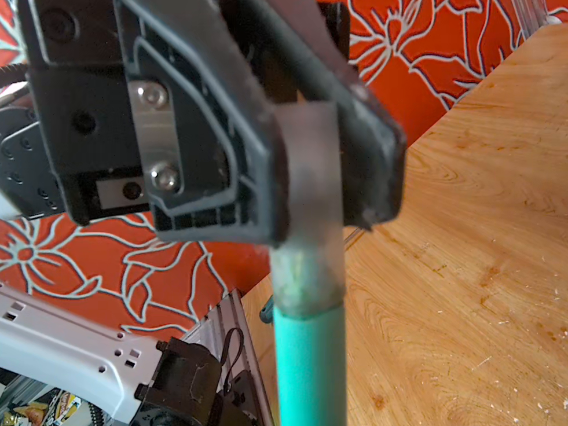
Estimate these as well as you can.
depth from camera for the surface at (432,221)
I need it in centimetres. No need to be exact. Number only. 51
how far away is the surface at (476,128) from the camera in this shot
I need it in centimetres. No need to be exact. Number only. 59
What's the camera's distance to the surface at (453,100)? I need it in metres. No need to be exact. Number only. 0.74
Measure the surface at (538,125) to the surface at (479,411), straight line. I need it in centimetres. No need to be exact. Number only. 38
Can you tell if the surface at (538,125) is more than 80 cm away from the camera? No.
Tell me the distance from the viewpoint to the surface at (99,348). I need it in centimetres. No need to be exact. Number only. 37
